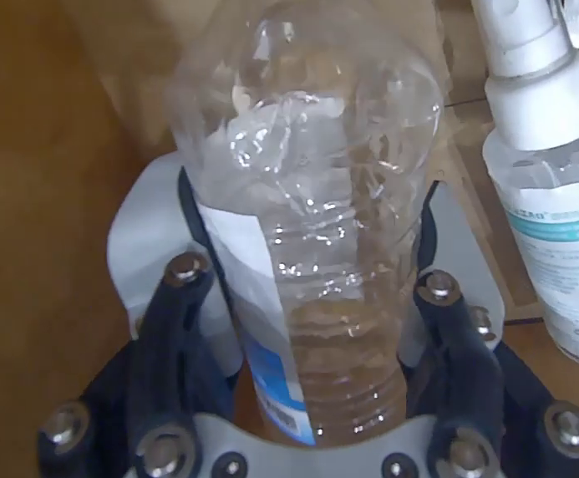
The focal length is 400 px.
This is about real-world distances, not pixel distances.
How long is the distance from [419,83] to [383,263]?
43mm

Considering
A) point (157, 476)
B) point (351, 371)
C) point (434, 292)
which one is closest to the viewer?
point (157, 476)

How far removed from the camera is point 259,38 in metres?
0.073

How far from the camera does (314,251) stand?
0.092 meters

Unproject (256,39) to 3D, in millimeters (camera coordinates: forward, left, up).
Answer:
(73, 6, 38)

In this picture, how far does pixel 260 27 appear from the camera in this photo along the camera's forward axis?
0.073 meters

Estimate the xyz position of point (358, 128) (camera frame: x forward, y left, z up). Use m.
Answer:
(0.076, -0.013, 0.022)

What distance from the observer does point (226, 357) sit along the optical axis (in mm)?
97

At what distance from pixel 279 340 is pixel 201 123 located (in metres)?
0.059

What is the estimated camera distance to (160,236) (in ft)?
0.319

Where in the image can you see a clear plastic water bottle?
(299, 94)

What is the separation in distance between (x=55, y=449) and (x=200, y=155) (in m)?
0.058

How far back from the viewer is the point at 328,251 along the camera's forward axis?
9.2 centimetres

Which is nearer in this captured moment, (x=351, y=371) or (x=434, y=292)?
(x=434, y=292)

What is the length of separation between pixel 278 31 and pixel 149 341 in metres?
0.064

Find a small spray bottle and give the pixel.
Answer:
[574,213]

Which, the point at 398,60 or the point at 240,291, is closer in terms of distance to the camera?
the point at 398,60

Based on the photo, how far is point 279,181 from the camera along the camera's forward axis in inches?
3.21

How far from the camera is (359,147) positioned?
79 mm
